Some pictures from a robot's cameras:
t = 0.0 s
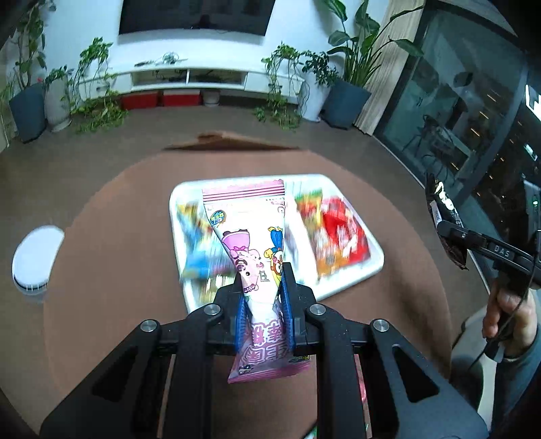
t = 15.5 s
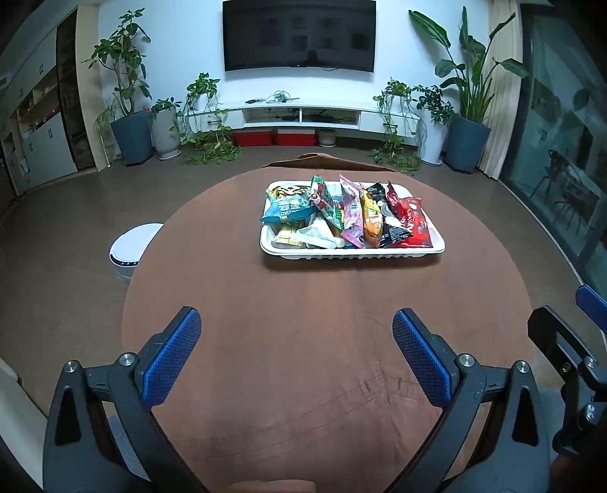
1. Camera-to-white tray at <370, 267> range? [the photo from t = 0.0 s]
~24.9 centimetres
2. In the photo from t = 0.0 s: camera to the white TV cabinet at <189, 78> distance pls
~136.2 centimetres
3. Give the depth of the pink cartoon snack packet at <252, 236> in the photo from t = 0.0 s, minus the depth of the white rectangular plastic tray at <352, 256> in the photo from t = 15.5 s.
-19.8 centimetres
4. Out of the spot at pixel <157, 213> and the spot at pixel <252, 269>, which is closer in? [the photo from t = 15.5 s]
the spot at pixel <252, 269>
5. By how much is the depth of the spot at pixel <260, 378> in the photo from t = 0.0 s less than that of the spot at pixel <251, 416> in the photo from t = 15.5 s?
8.8 centimetres
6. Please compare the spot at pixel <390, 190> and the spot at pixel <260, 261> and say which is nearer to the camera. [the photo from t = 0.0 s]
the spot at pixel <260, 261>
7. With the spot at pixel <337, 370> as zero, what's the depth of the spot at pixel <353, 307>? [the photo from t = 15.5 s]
~5.6 centimetres
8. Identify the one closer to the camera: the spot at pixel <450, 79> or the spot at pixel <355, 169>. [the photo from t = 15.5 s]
the spot at pixel <355, 169>
